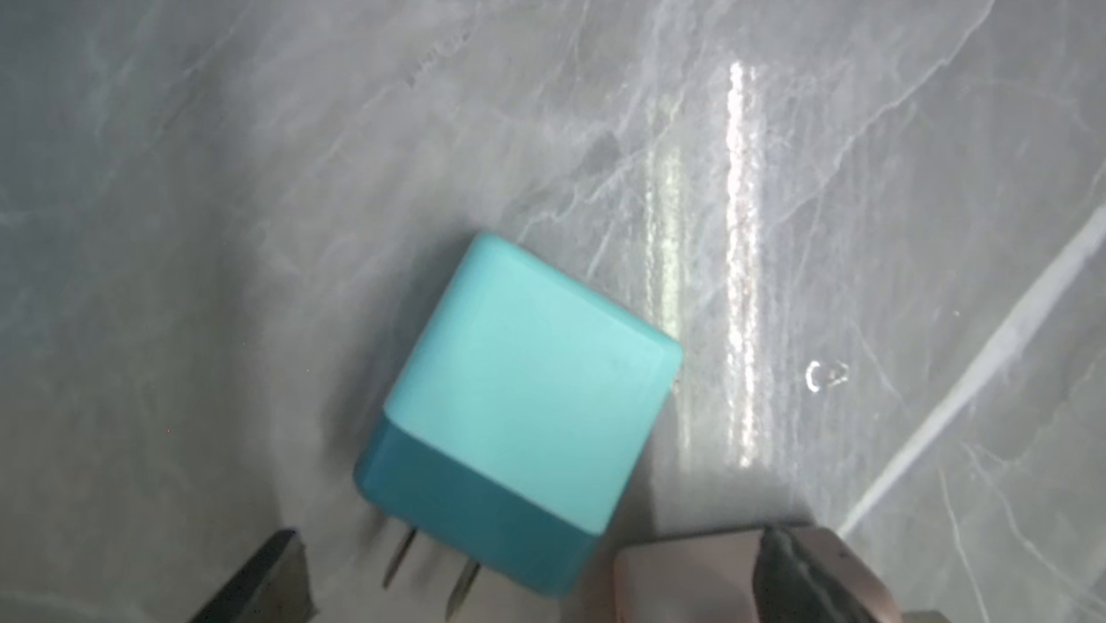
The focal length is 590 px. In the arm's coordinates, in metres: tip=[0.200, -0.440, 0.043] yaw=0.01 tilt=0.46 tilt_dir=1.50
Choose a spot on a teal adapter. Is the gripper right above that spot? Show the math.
Teal adapter: pixel (520, 412)
Where the gripper would land: (534, 553)
Error right in the image: about -0.003 m
Error up in the image: about 0.022 m
Image right, in the arm's axes = (cos(yaw), sin(yaw)) = (cos(0.01), sin(0.01)) = (1.000, 0.010)
Image up, in the arm's axes = (-sin(yaw), cos(yaw)) = (-0.010, 1.000)
Move = error right * image right + error up * image up = -0.003 * (1.000, 0.010) + 0.022 * (-0.010, 1.000) = (-0.003, 0.022) m
Target = tip + move = (0.200, -0.440) + (-0.003, 0.022) = (0.197, -0.418) m
Length of the move = sqrt((-0.003)^2 + 0.022^2) = 0.022 m
Lined up (within 0.02 m)? 0.022 >= 0.02, so no
